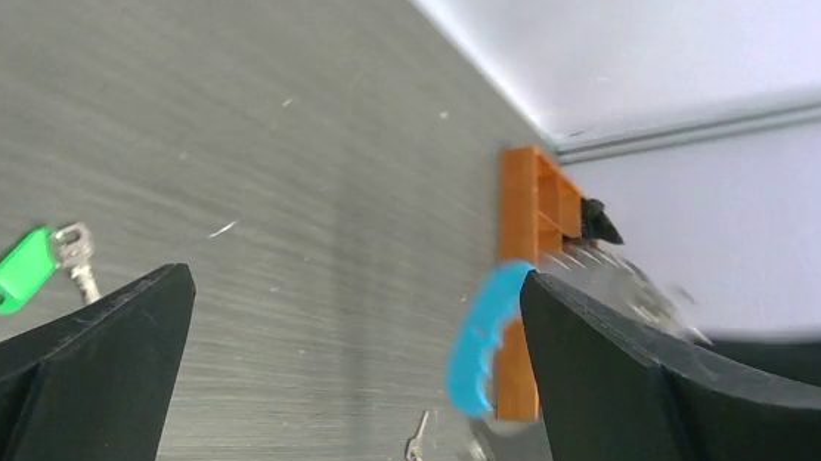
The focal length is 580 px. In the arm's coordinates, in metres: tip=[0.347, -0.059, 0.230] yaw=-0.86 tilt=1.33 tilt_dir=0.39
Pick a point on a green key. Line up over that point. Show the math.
Green key: at (30, 265)
Spot straight below the gripper: (0, 323)
Offset right in the image ~ 0.007 m
Offset up in the image ~ 0.030 m
Image right, in the arm's axes = (cos(yaw), sin(yaw)) = (cos(-0.86), sin(-0.86)) = (0.652, -0.758)
Image up, in the arm's axes = (-sin(yaw), cos(yaw)) = (0.758, 0.652)
Move = offset right * image right + offset up * image up = 0.007 * (0.652, -0.758) + 0.030 * (0.758, 0.652) = (0.027, 0.014) m
New position = tip + move = (0.347, -0.059) + (0.027, 0.014) = (0.374, -0.045) m
Distance to move = sqrt(0.027**2 + 0.014**2) = 0.030 m
Lined up already (within 0.02 m)? 0.030 >= 0.02, so no
